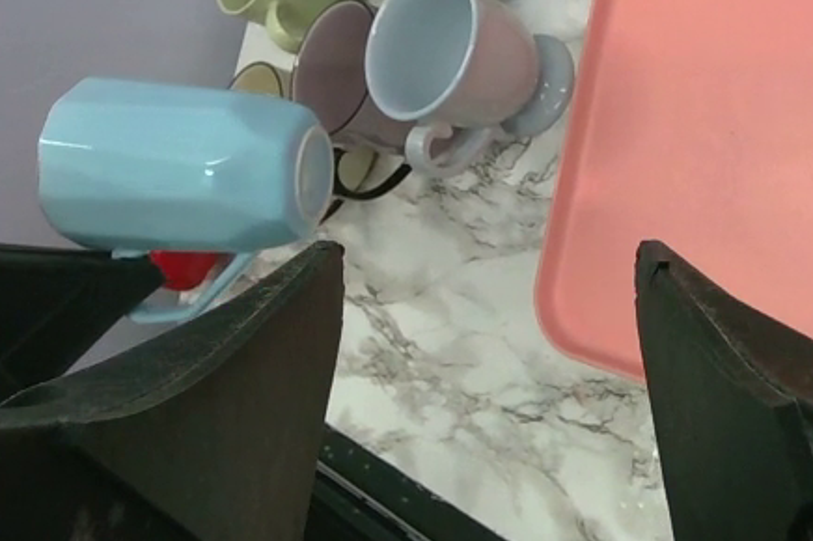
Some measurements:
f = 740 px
**Suppose the light blue mug @ (146, 165) gets flicked horizontally so it crosses the whole picture before leaving. Does it go right or left?**
Right.

**After a pan to centre the light blue mug @ (146, 165) that goes twice as far as needed, on which side of centre does the light blue mug @ (146, 165) end up, left or right?**
Right.

